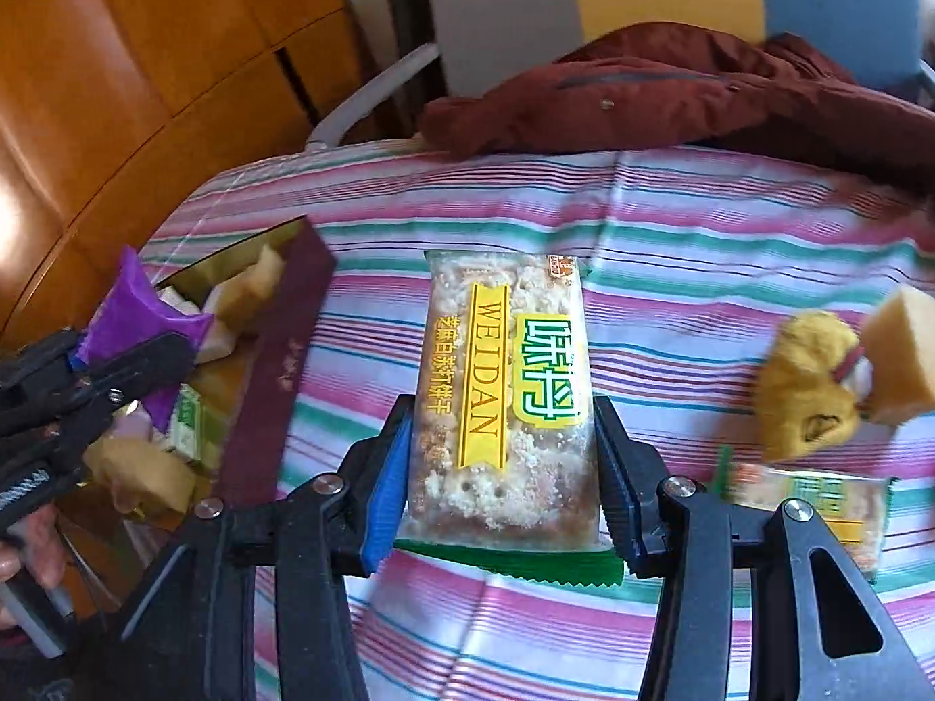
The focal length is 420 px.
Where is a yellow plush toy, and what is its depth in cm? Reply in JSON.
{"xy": [808, 391], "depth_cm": 15.0}
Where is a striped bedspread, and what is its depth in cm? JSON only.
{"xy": [741, 242], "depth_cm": 25.6}
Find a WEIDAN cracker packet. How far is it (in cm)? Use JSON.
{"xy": [504, 397], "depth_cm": 10.5}
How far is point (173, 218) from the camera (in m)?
0.674
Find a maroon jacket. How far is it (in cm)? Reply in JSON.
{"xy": [741, 93], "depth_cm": 28.7}
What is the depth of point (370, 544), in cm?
6.6
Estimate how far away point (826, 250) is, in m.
0.230
